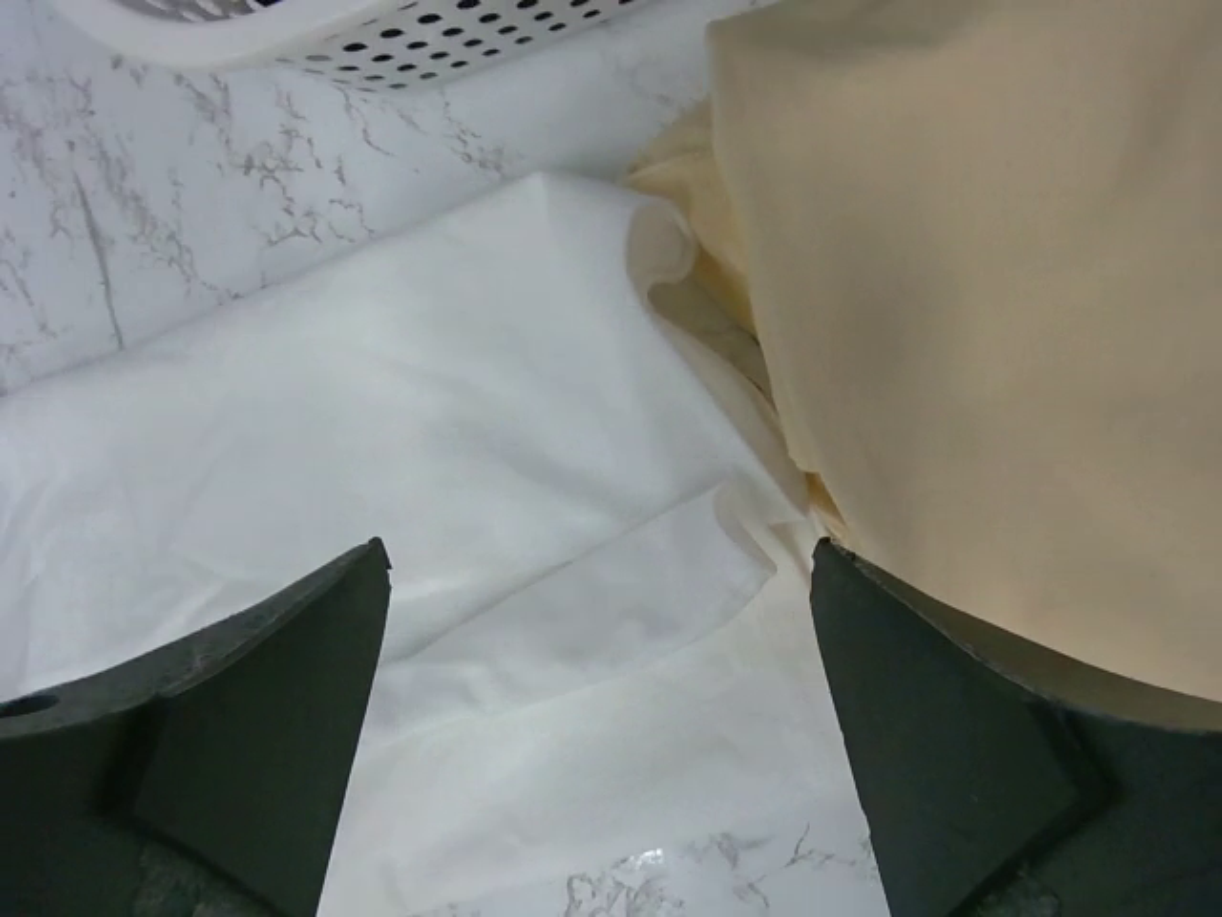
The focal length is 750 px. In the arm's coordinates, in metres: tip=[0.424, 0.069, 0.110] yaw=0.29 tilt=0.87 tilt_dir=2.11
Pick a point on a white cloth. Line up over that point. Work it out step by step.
White cloth: pixel (468, 392)
Spot straight below the gripper: (679, 517)
Gap right in the picture: about -0.074 m
Gap up in the picture: about 0.041 m
Picture right, in the arm's axes = (cos(yaw), sin(yaw)) = (cos(0.29), sin(0.29)) = (0.958, 0.286)
Picture up, in the arm's axes = (-sin(yaw), cos(yaw)) = (-0.286, 0.958)
Move = gap right * picture right + gap up * picture up = -0.074 * (0.958, 0.286) + 0.041 * (-0.286, 0.958) = (-0.083, 0.018) m
New position = tip + move = (0.424, 0.069) + (-0.083, 0.018) = (0.341, 0.087) m
Length of the move = sqrt((-0.083)^2 + 0.018^2) = 0.085 m
Lined up before the move (within 0.02 m)? 0.085 >= 0.02, so no
